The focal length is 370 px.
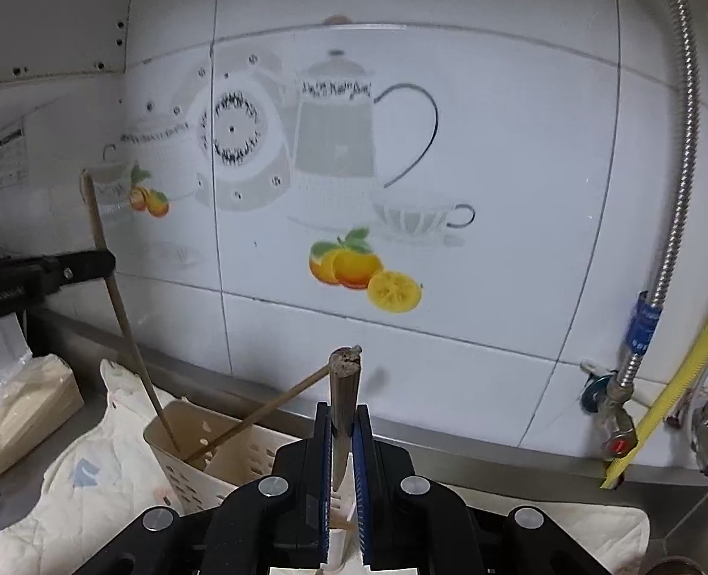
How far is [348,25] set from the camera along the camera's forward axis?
23.3cm

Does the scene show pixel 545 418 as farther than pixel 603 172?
Yes

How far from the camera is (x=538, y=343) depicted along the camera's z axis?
11.30 inches

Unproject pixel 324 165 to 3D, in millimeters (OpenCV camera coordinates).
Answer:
(-22, -98, 285)

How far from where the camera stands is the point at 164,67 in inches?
11.14

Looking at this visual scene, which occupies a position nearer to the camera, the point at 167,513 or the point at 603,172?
the point at 167,513

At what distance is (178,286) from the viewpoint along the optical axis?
38.4 centimetres

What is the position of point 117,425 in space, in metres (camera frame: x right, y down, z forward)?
(-0.337, 0.190, 0.421)

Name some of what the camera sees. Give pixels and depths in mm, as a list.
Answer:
- holder (218, 461): 308 mm
- cloth (55, 515): 276 mm

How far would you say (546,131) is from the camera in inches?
8.83

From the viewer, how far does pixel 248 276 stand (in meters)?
0.35

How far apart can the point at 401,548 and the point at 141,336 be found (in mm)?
486

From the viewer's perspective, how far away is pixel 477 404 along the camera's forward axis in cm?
32.9

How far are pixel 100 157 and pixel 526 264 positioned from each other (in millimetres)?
462

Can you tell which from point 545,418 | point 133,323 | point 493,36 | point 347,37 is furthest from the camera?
point 133,323

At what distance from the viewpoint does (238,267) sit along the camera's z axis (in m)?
0.35

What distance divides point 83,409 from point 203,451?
34.1 centimetres

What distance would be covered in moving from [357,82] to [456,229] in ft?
0.44
